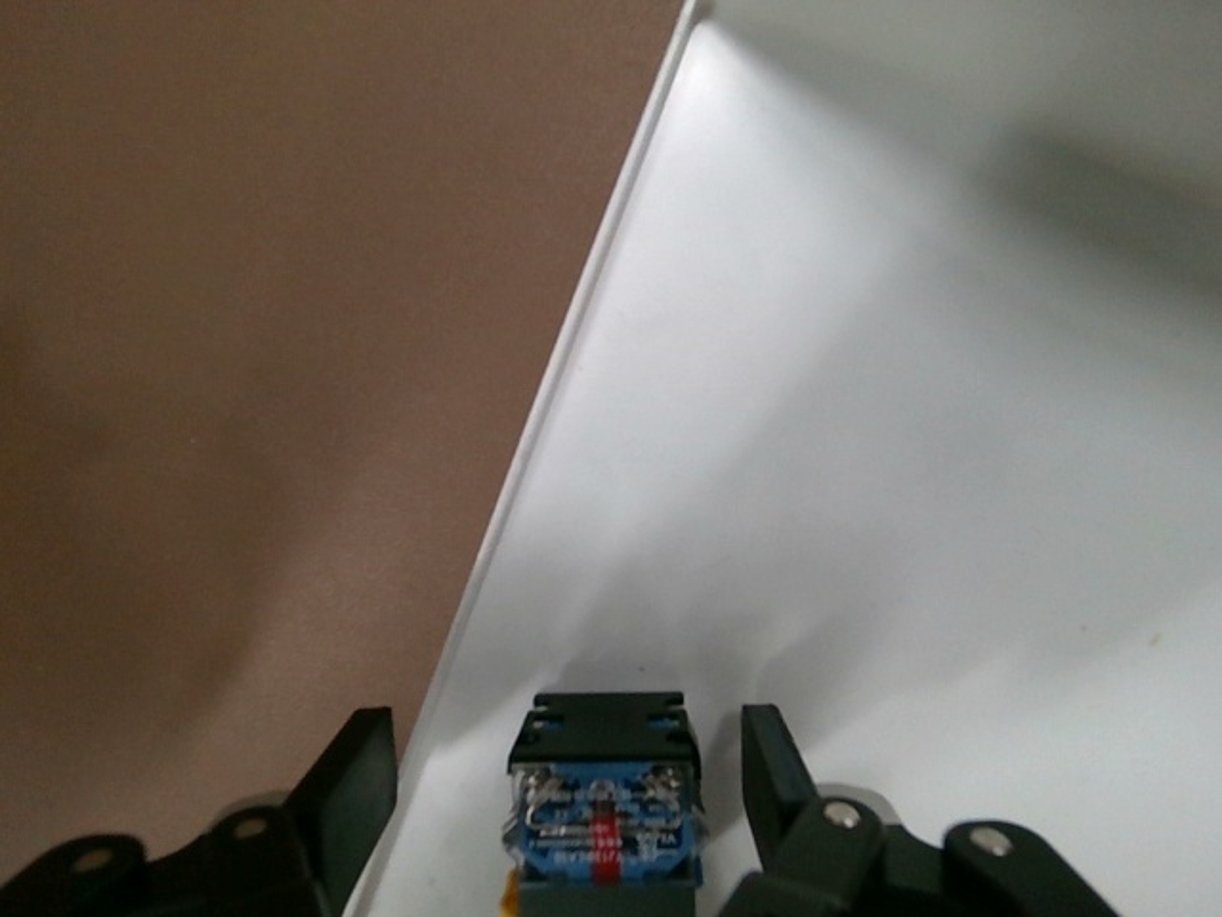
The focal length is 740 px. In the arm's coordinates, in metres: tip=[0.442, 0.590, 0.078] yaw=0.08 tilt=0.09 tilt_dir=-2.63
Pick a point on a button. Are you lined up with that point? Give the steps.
Button: pixel (606, 847)
Going straight down, the gripper lands at: (566, 730)
Offset right in the picture ≈ 0.010 m
Offset up in the picture ≈ -0.013 m
Picture right, in the arm's axes = (cos(yaw), sin(yaw)) = (cos(0.08), sin(0.08)) = (0.997, 0.080)
Picture up, in the arm's axes = (-sin(yaw), cos(yaw)) = (-0.080, 0.997)
Move = offset right · picture right + offset up · picture up = 0.010 · (0.997, 0.080) + (-0.013) · (-0.080, 0.997) = (0.011, -0.012) m
Goal = tip + move = (0.442, 0.590) + (0.011, -0.012) = (0.453, 0.578) m
Length of the move = √(0.011² + (-0.012)²) = 0.016 m
Lined up (within 0.02 m)? 0.016 < 0.02, so yes
